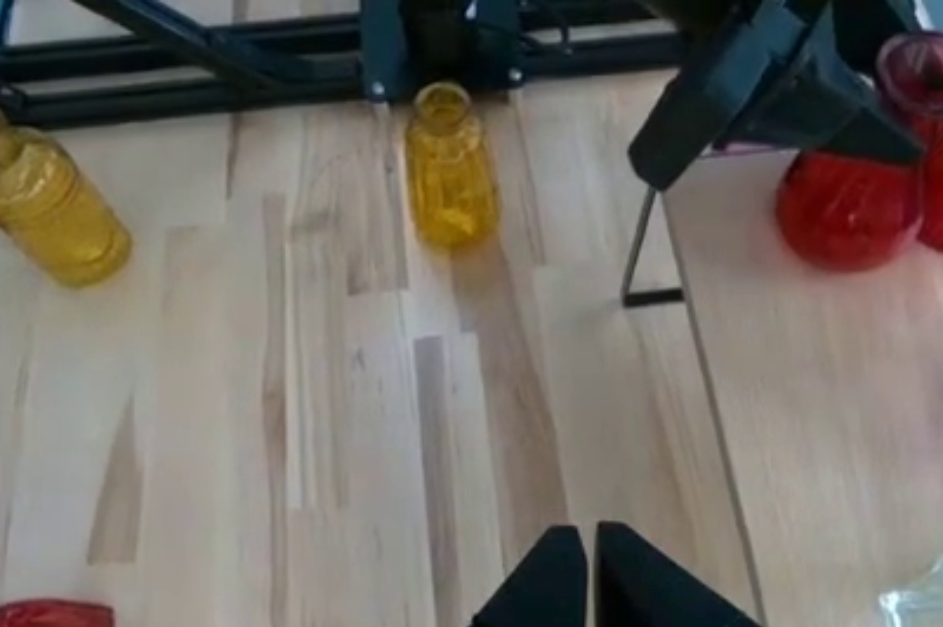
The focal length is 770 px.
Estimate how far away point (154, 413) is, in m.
0.51
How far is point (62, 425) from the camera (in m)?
0.50
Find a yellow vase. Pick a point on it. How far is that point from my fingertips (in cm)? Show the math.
Where the fingertips would meet: at (586, 555), depth: about 10.9 cm
Yellow vase: at (34, 196), depth: about 46.7 cm
Ahead = object depth - fingertip depth = 46.7 - 10.9 = 35.8 cm
Right of the fingertips: about -30.5 cm
Down from the fingertips: about -15.9 cm
Straight-line distance = sqrt(ahead^2 + right^2 + down^2) = sqrt(35.8^2 + (-30.5)^2 + (-15.9)^2) = 49.6 cm
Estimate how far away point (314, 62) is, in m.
0.60
